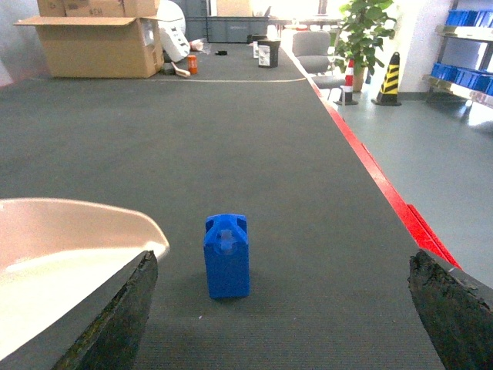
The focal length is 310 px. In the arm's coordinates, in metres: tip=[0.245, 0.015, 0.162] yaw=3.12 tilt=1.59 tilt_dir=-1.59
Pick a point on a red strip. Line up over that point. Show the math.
Red strip: pixel (427, 239)
Where the gripper would land: below the picture
Error right in the picture ≈ 0.233 m
Error up in the picture ≈ 0.273 m
Picture right, in the arm's axes = (cos(yaw), sin(yaw)) = (cos(3.12), sin(3.12)) = (-1.000, 0.022)
Picture up, in the arm's axes = (-sin(yaw), cos(yaw)) = (-0.022, -1.000)
Move = error right × picture right + error up × picture up = 0.233 × (-1.000, 0.022) + 0.273 × (-0.022, -1.000) = (-0.239, -0.268) m
Goal = tip + move = (0.245, 0.015) + (-0.239, -0.268) = (0.006, -0.253) m
Distance to move = √((-0.239)² + (-0.268)²) = 0.359 m
Lined up before the move (within 0.02 m)? 0.359 ≥ 0.02, so no
